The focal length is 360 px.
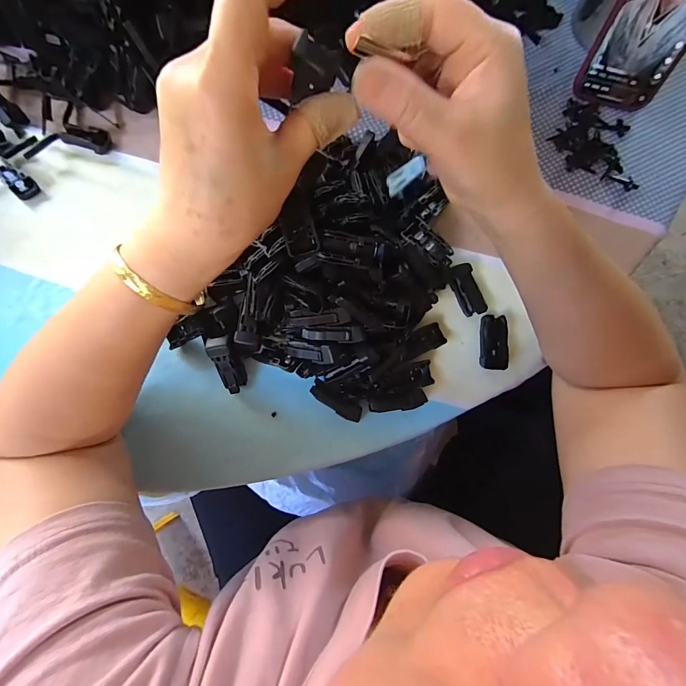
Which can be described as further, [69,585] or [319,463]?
[319,463]

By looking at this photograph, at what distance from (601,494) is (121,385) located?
318mm

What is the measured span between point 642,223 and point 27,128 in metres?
0.604

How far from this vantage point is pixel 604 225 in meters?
0.344

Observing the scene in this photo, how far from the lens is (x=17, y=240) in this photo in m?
0.331

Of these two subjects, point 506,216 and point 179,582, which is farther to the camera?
point 179,582

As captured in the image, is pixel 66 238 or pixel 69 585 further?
pixel 66 238

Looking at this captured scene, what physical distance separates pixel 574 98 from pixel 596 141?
59 mm

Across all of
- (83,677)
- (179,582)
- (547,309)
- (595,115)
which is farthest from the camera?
(179,582)

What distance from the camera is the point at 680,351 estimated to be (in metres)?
1.197

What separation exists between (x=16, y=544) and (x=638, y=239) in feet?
1.684

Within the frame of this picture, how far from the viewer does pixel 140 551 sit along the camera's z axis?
20.5cm

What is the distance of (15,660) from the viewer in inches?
5.91

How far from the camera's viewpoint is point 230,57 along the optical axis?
0.134m

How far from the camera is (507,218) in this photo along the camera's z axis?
0.200m

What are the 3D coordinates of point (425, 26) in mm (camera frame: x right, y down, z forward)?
(37, -144, 163)

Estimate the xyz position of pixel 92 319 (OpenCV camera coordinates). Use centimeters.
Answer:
(-14.1, -1.3, 20.2)

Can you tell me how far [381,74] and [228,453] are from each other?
27.6cm

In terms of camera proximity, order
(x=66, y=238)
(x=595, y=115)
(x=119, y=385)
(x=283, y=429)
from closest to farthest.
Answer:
(x=119, y=385), (x=283, y=429), (x=66, y=238), (x=595, y=115)

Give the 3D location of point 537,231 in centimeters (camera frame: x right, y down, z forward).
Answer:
(11.3, -6.5, 20.9)

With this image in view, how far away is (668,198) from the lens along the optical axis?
1.153 ft

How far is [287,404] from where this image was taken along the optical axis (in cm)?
30.2

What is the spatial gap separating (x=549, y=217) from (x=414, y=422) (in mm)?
181
